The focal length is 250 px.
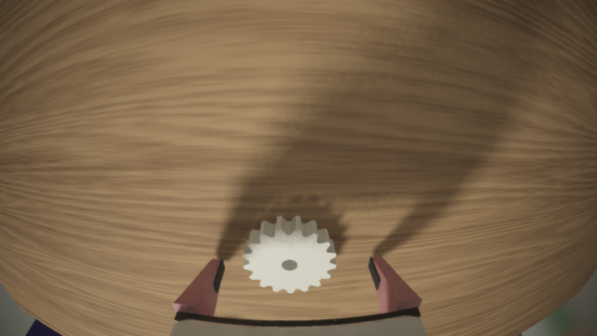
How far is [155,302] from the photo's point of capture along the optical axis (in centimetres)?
16.9

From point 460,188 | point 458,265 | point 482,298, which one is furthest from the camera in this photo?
point 482,298

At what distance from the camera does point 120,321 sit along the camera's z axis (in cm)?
19.2

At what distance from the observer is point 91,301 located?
180 millimetres

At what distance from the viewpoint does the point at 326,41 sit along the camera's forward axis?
0.316ft

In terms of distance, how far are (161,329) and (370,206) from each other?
242 millimetres

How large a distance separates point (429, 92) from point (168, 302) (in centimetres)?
24.0

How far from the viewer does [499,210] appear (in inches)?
5.43

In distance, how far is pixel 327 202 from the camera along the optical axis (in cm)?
12.8

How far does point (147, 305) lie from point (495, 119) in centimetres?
30.4

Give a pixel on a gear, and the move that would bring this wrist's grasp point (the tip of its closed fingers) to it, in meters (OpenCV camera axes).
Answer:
(289, 247), offset (-0.004, -0.017, -0.017)

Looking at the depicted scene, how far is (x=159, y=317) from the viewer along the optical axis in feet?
0.589

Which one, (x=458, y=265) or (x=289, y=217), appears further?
(x=458, y=265)

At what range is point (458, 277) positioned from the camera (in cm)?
16.5

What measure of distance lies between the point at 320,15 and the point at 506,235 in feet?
0.701

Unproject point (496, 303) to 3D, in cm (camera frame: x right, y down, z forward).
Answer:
(24.4, 16.7, 20.0)

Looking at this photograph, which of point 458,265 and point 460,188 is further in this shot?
point 458,265

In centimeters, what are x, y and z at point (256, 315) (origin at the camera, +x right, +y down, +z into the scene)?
(-3.4, 11.9, 17.1)
